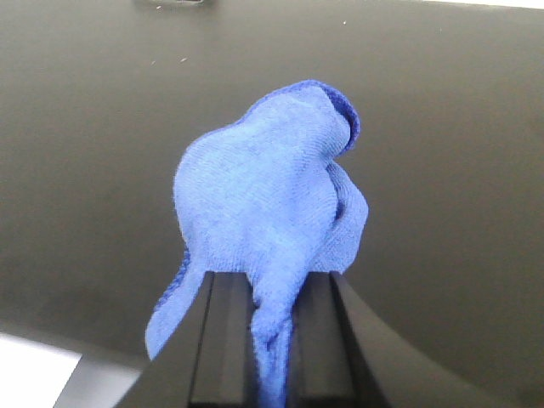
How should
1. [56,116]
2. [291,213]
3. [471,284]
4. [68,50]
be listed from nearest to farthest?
1. [291,213]
2. [471,284]
3. [56,116]
4. [68,50]

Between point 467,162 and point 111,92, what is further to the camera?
point 111,92

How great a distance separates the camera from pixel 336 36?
68.8cm

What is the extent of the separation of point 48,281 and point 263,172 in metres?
0.303

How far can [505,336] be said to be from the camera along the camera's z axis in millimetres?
319

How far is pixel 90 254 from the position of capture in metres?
0.381

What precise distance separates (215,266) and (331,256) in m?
0.039

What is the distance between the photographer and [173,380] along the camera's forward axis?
0.073 metres

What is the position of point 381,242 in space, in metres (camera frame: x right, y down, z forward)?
(0.100, 0.048, 0.381)

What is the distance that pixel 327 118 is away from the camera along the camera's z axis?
16.8cm

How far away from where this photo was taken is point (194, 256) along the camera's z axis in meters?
0.134

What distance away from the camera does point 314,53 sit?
0.647 meters

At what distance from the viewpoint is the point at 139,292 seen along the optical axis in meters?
0.352

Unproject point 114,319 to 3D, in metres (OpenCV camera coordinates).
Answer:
(-0.124, 0.103, 0.336)

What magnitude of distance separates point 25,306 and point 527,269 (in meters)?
0.418

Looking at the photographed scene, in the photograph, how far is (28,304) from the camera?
0.347 metres

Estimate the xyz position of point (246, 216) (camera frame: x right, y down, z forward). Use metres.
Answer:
(-0.008, 0.008, 0.130)

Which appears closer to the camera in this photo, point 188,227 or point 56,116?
point 188,227

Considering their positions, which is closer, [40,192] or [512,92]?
[40,192]

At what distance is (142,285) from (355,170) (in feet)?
0.797

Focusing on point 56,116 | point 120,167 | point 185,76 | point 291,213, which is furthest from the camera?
point 185,76

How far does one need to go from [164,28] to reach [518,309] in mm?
655

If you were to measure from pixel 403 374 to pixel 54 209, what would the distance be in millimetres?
423
